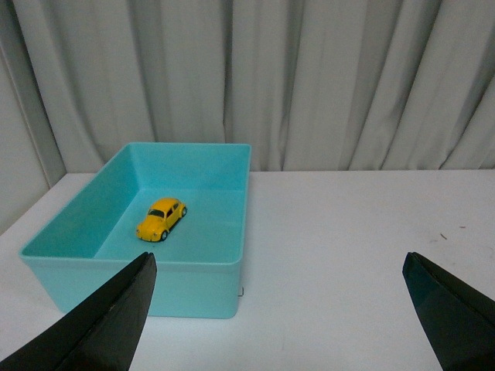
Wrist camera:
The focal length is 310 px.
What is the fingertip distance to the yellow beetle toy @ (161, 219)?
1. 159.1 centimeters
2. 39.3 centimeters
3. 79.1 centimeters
2. 39.3 centimeters

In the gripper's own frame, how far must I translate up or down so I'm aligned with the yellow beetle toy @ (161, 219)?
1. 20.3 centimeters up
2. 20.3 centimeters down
2. 20.3 centimeters down

